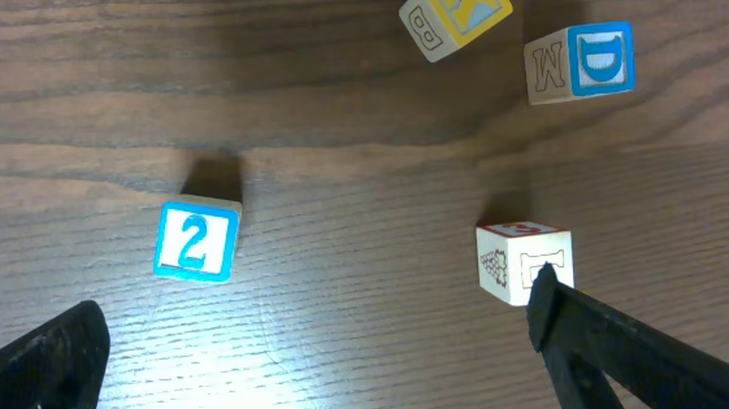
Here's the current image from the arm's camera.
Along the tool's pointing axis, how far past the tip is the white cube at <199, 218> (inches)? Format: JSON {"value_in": 2.7}
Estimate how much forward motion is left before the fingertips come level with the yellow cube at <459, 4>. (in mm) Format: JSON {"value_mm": 113}
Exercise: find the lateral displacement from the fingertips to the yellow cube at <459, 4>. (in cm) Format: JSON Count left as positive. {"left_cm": -6.1}
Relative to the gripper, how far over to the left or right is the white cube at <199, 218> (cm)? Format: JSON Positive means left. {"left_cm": 4.3}
